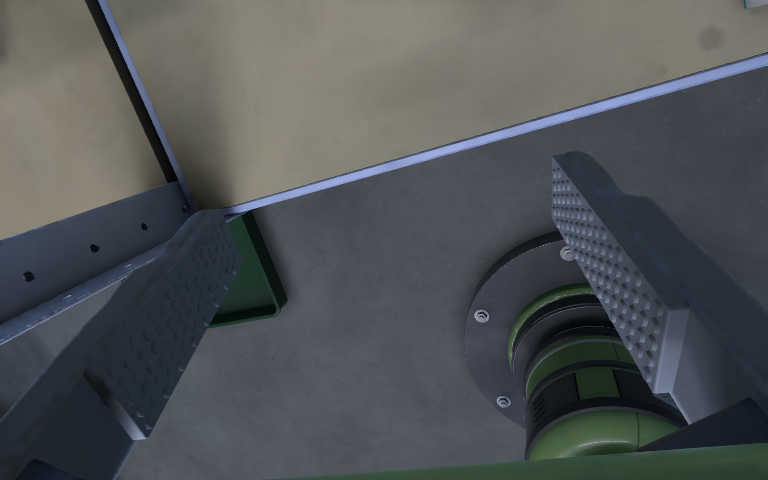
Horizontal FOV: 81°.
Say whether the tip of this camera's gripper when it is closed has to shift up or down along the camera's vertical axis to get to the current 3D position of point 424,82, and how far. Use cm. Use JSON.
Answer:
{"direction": "up", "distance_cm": 8.0}

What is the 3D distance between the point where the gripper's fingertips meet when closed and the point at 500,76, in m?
0.14

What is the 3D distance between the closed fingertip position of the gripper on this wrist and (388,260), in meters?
0.72

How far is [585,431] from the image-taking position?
499 mm

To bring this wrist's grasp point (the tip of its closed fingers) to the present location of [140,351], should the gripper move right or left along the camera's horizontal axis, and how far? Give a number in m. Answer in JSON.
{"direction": "left", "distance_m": 0.055}

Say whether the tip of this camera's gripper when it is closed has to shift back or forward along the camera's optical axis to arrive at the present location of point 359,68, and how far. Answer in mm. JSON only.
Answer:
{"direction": "forward", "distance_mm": 114}

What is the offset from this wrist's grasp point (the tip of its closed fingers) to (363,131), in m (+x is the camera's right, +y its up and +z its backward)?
(-0.013, 0.057, -0.127)

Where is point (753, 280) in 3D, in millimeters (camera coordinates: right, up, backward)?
(578, -63, -703)

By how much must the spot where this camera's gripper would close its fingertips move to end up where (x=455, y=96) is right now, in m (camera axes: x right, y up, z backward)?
(0.040, 0.072, -0.106)

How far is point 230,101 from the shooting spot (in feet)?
0.95

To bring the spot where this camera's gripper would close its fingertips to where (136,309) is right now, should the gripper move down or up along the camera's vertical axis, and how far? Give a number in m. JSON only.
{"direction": "down", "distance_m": 0.025}

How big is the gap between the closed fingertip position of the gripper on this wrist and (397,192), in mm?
670

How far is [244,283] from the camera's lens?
97.6 cm

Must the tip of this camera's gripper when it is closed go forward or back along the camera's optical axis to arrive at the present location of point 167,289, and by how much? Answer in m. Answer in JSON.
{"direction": "back", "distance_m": 0.033}

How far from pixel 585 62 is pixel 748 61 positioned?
7.1cm

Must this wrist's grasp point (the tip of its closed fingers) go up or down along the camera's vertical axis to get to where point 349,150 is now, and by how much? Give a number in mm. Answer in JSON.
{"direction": "up", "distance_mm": 47}

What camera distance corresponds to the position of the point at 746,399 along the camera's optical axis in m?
0.06

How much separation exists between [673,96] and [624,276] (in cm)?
70.1

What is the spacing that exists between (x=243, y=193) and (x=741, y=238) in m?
0.75

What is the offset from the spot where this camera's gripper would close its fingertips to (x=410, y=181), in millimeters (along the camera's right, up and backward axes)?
(47, 95, -651)
